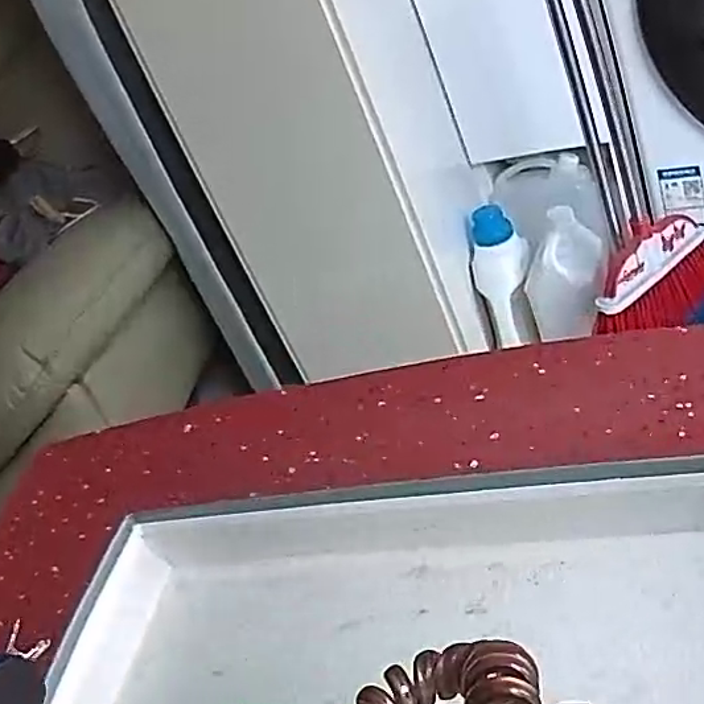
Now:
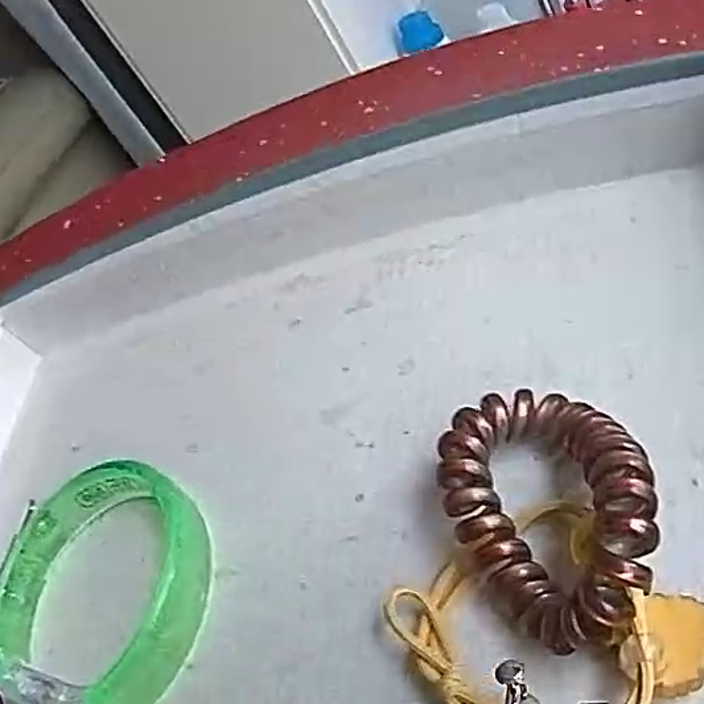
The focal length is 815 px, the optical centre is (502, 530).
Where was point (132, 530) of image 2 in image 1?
out of view
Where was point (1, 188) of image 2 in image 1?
[86, 320]
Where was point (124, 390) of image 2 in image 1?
[261, 629]
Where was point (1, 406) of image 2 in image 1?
[137, 608]
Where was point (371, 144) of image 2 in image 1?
[500, 478]
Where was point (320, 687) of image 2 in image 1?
out of view
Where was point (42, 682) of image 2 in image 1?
out of view
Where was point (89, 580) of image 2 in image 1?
out of view
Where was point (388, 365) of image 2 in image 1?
hidden
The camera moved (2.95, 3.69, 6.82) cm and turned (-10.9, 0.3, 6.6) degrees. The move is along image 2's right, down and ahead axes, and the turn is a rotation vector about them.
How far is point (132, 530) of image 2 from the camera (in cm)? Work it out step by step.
Match in image 1: out of view, so can't triangulate
Depth ≈ 20.9 cm
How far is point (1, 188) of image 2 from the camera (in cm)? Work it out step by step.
Match in image 1: (86, 320)
Lens distortion: too large to triangulate
Depth ≈ 73.1 cm
